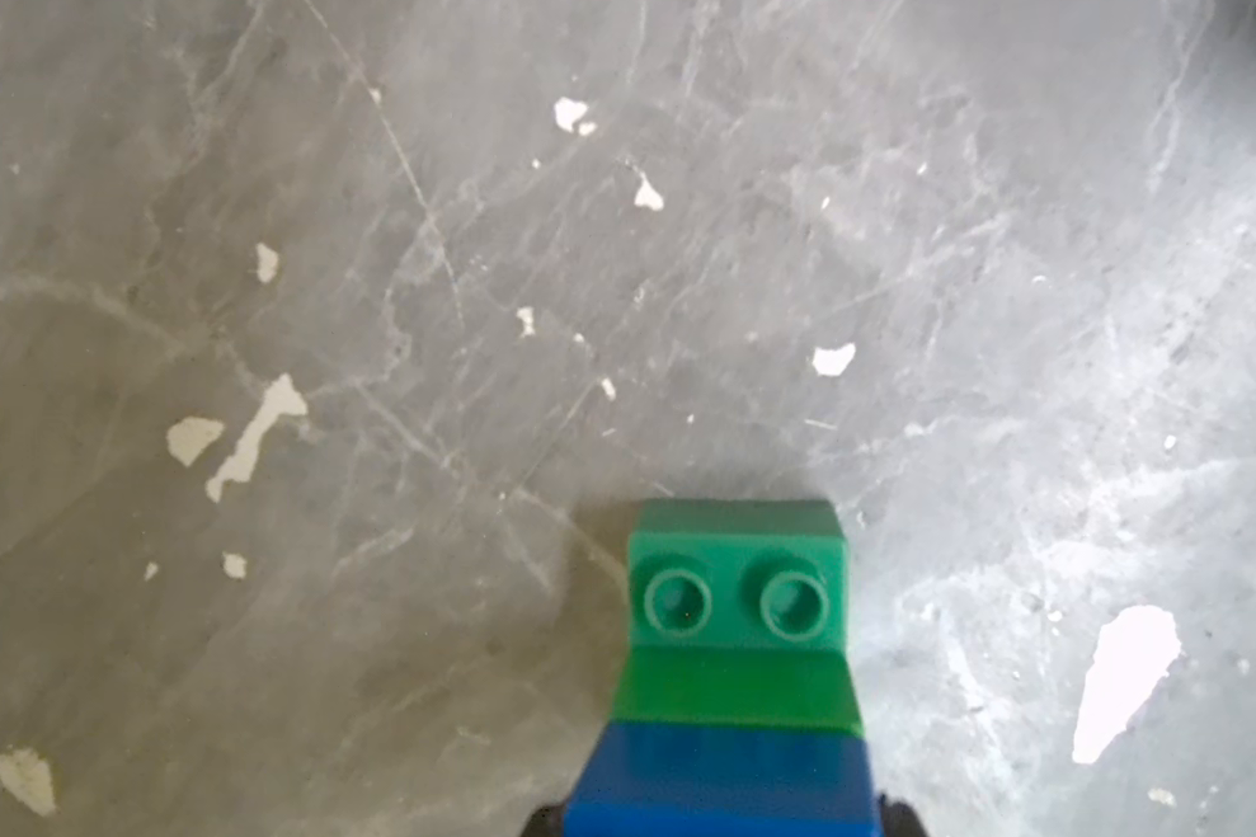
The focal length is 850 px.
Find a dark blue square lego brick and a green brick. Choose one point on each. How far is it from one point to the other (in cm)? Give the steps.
Dark blue square lego brick: pixel (723, 823), depth ≈ 8.1 cm
Green brick: pixel (732, 569), depth ≈ 11.7 cm
Difference in the image plane ≈ 1.5 cm
Depth difference = 11.7 - 8.1 = 3.6 cm
Total distance = sqrt(difference in the image plane^2 + depth difference^2) = sqrt(1.5^2 + 3.6^2) = 3.9 cm
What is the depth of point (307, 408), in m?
0.141
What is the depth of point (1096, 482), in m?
0.136
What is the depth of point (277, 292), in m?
0.140
